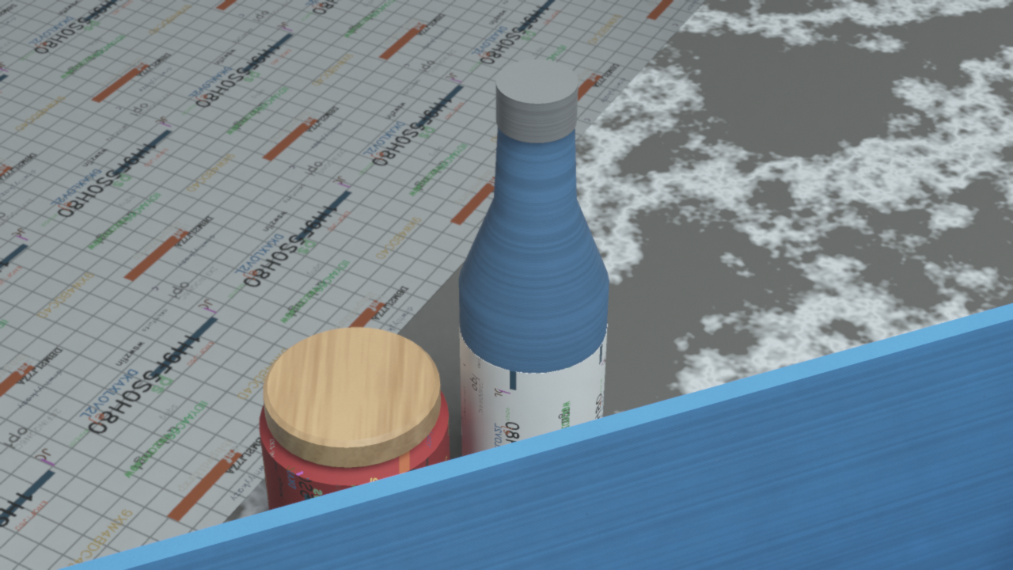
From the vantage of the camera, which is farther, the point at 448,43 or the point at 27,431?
the point at 448,43

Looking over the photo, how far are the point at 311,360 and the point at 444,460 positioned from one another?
0.069 meters

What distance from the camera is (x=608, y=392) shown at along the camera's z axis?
0.835 m

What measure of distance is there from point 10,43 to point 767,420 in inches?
92.25

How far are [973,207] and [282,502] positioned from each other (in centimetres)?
44.9

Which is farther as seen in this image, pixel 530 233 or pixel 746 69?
pixel 746 69

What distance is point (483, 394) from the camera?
692mm

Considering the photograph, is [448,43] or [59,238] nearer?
[59,238]

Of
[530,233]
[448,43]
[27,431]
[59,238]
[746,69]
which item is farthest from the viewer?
[448,43]

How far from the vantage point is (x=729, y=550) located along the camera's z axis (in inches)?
21.83

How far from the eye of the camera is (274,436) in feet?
2.274

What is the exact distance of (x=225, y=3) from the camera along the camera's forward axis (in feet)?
9.059

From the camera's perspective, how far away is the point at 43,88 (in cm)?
256.5

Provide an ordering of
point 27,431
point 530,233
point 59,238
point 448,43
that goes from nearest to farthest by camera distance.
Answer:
point 530,233
point 27,431
point 59,238
point 448,43

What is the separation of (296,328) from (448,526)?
1.660m

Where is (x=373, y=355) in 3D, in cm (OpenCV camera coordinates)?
(-5.5, 2.9, 71.3)

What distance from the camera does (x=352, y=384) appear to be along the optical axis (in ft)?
2.293

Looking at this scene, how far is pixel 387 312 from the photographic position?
2163 millimetres

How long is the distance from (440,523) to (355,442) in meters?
0.185

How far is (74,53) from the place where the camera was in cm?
264.2

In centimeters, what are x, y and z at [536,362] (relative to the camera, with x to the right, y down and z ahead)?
(1.2, 3.0, 67.1)

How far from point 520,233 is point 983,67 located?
20.57 inches

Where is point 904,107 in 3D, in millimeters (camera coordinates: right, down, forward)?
(240, -107, 1031)
